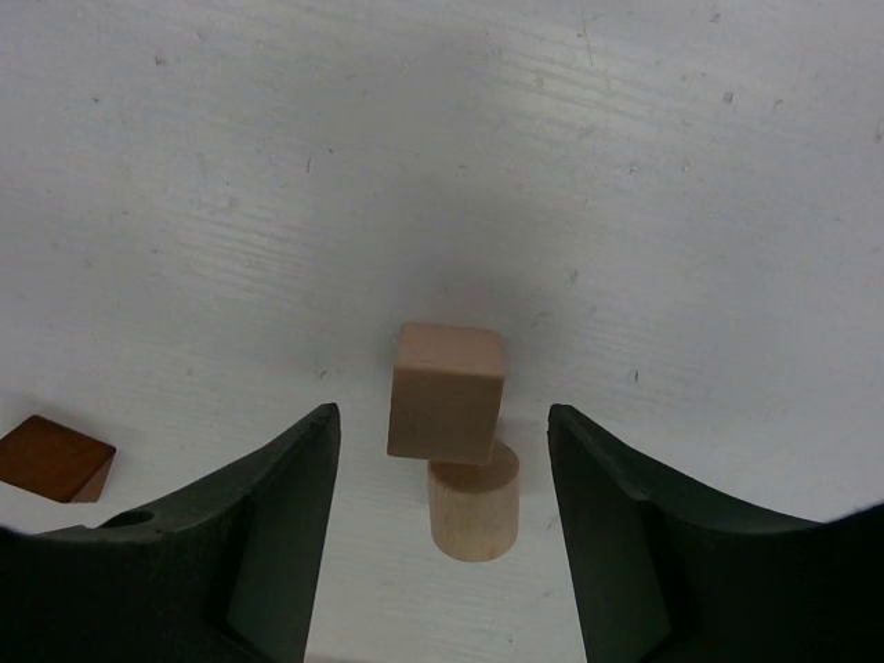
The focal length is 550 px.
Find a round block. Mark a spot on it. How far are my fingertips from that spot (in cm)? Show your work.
Where the fingertips would meet: pixel (447, 405), depth ≈ 14.9 cm
Round block: pixel (474, 511), depth ≈ 16.5 cm
Forward = object depth - fingertip depth = 16.5 - 14.9 = 1.6 cm
Right of the fingertips ≈ 0.8 cm
Down from the fingertips ≈ 3.4 cm
Distance = √(forward² + right² + down²) = √(1.6² + 0.8² + 3.4²) = 3.8 cm
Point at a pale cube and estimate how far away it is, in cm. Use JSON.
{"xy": [445, 391], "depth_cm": 14.3}
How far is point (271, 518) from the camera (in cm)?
8.8
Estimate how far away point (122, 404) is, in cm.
18.0
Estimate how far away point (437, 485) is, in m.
0.168
